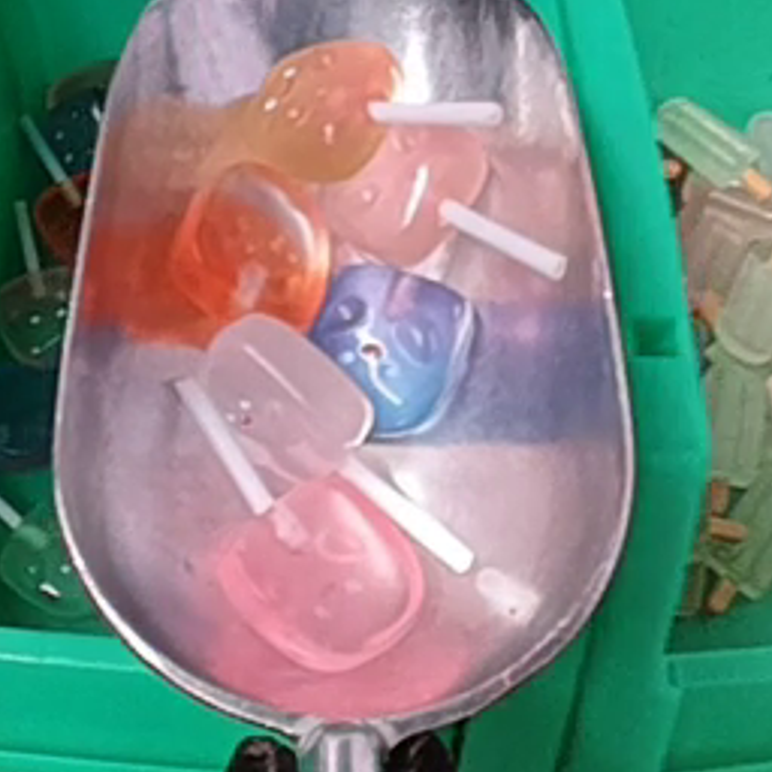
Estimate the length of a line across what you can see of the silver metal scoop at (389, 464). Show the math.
Physical size ≈ 5.6 cm
Opposite edges: (58, 464), (631, 464)
Apparent size = 631 - 58 = 573 px
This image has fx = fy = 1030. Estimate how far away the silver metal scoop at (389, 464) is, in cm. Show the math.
Distance = focal length × physical size / apparent size = 1030 × 5.6 / 573 = 10.1 cm
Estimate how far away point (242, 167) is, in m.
0.124
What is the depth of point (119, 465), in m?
0.098
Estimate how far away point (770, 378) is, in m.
0.208
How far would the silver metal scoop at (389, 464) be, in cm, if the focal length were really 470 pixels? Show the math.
Distance = focal length × physical size / apparent size = 470 × 5.6 / 573 = 4.6 cm
